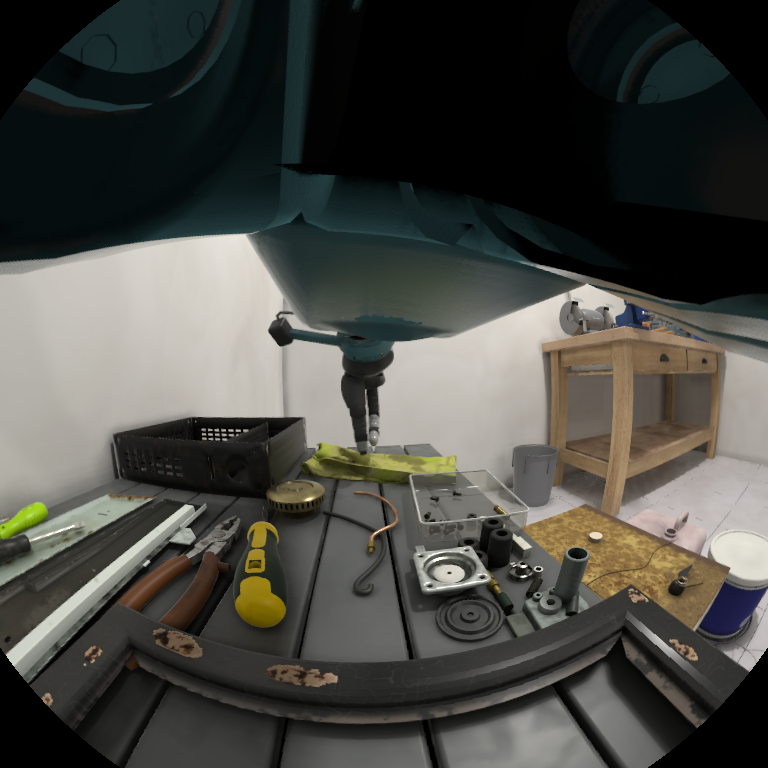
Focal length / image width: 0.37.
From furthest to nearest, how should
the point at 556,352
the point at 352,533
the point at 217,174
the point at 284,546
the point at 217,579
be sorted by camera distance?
the point at 556,352 → the point at 352,533 → the point at 284,546 → the point at 217,579 → the point at 217,174

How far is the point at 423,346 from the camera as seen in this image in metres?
1.37

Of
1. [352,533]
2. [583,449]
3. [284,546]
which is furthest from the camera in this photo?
[583,449]

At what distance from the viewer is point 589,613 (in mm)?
76

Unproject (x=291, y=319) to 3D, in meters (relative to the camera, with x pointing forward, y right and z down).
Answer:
(1.316, -0.458, -0.320)

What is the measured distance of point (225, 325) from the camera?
2.328ft

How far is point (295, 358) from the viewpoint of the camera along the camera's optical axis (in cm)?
132.0

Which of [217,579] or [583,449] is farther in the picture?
[583,449]

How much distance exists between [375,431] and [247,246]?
821 millimetres

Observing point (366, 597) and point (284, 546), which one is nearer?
point (366, 597)

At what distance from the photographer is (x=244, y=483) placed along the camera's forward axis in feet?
0.97

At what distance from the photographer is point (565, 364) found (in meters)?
1.28

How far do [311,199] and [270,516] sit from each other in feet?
1.00

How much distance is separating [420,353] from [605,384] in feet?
4.28

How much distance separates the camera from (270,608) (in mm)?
102

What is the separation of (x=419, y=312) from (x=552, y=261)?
0.04 m

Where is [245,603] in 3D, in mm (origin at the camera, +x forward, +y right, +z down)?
(99, -70, 111)

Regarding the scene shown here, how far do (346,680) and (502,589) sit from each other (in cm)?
11.9

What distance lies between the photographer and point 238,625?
0.10 meters

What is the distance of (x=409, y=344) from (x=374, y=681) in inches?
52.71

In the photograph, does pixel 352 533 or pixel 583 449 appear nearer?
pixel 352 533

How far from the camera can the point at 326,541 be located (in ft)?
0.70

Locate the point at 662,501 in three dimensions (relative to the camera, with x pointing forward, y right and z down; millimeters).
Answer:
(807, 1379, 582)
